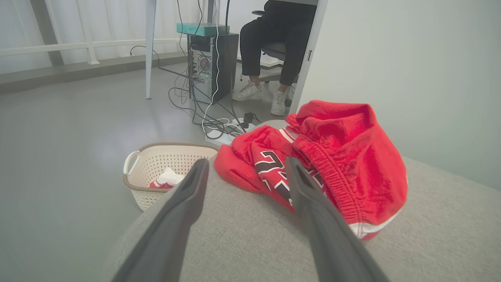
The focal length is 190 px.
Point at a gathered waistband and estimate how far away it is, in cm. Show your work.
Pixel: (336, 188)
Opposite edges: (301, 135), (361, 221)
Size in pixels = sqrt((361 - 301)^2 + (221 - 135)^2) = 105 px
Real size ≈ 9.6 cm
Depth = focal length * real size / size in pixels = 190 * 9.6 / 105 = 17.4 cm
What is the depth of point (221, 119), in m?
1.27
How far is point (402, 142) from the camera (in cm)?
63.8
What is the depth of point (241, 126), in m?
1.17
